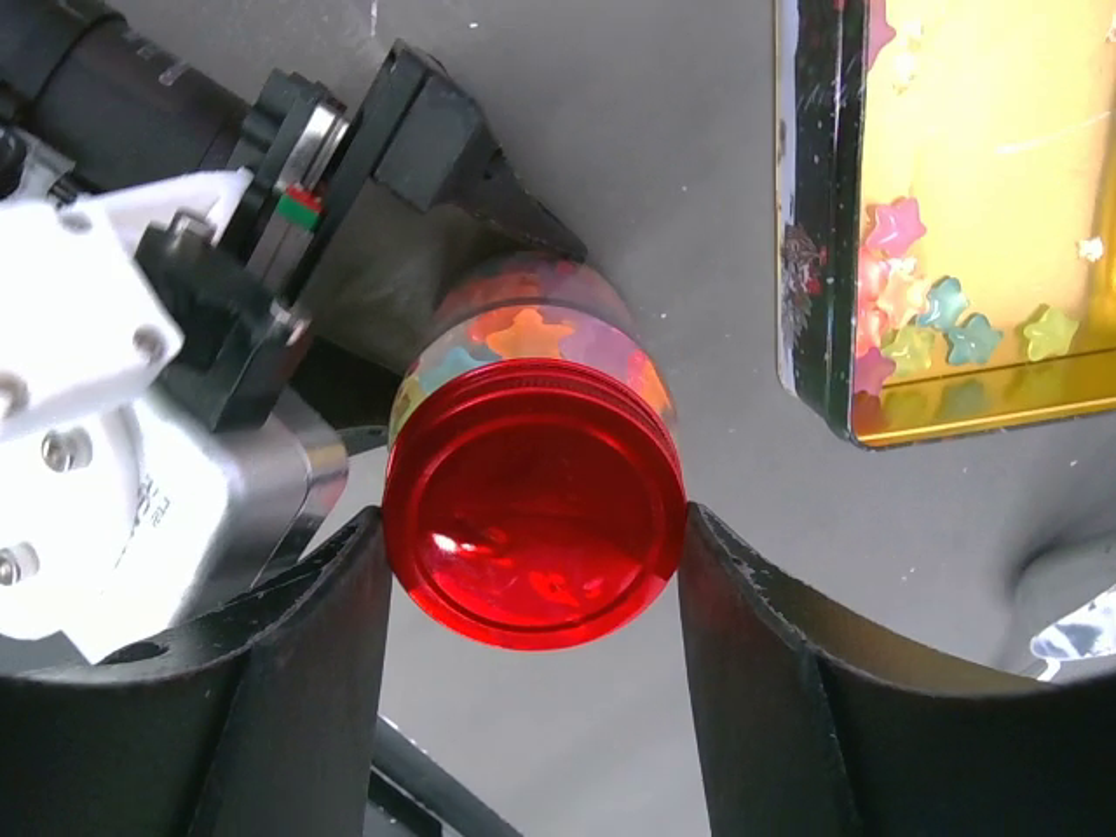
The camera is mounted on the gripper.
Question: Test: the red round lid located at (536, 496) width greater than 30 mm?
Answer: Yes

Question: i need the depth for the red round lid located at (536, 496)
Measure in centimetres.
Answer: 13.9 cm, roughly.

